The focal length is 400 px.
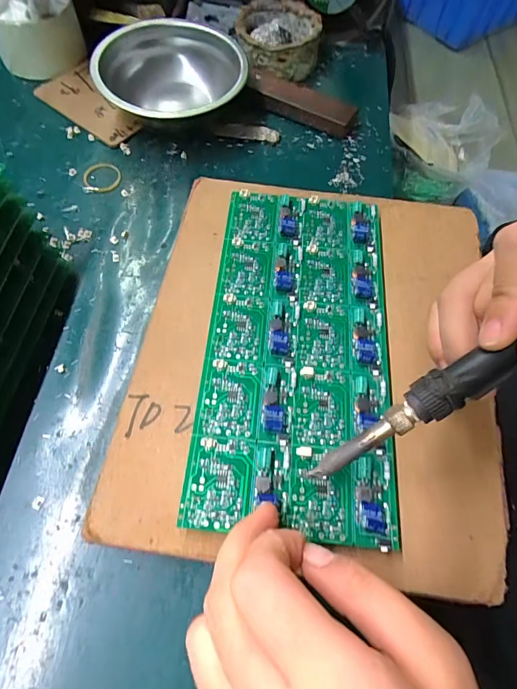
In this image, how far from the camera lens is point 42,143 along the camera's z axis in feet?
1.165

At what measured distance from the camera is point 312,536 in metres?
0.190

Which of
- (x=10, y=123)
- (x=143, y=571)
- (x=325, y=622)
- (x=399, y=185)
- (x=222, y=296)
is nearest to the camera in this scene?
(x=325, y=622)

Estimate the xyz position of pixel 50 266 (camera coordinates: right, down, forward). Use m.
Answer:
(-0.139, -0.052, 0.267)

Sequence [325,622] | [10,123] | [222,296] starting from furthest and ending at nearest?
[10,123] > [222,296] > [325,622]

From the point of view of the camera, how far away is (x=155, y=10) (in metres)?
0.468

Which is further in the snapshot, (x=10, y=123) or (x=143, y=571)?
(x=10, y=123)

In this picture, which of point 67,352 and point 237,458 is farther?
point 67,352

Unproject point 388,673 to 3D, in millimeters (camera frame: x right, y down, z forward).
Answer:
(37, 92, 112)

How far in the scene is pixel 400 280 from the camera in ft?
0.896

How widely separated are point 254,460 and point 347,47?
45.3cm

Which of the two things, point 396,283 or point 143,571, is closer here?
point 143,571

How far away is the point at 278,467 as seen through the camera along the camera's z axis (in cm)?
20.5

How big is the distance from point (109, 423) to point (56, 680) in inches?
4.77

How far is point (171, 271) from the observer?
0.269m

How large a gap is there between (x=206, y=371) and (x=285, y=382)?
0.150 feet

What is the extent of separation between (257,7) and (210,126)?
15.4cm

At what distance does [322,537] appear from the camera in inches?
7.50

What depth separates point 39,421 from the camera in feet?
0.781

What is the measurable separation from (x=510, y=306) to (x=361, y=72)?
0.375 metres

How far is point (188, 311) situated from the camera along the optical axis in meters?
0.262

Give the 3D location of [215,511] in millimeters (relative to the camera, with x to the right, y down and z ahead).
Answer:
(-21, 81, 195)

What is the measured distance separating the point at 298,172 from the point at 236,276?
143 millimetres
